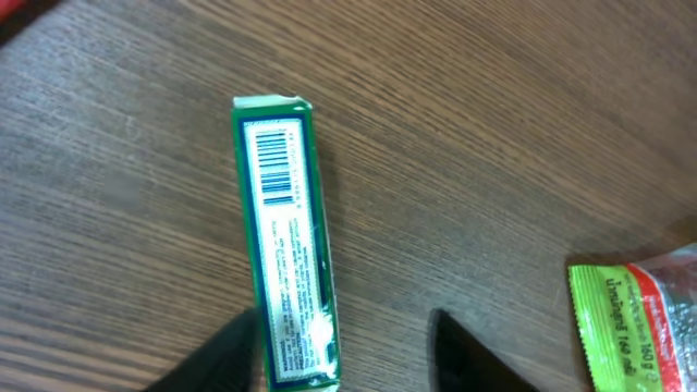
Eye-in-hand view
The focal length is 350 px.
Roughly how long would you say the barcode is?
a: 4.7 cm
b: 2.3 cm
b
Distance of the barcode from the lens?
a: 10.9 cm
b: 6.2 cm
a
